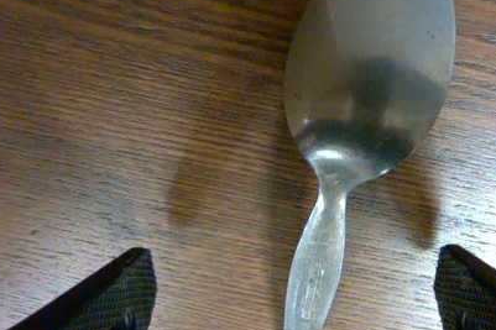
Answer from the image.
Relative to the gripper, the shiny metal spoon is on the right.
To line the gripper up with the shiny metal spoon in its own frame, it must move five centimetres up.
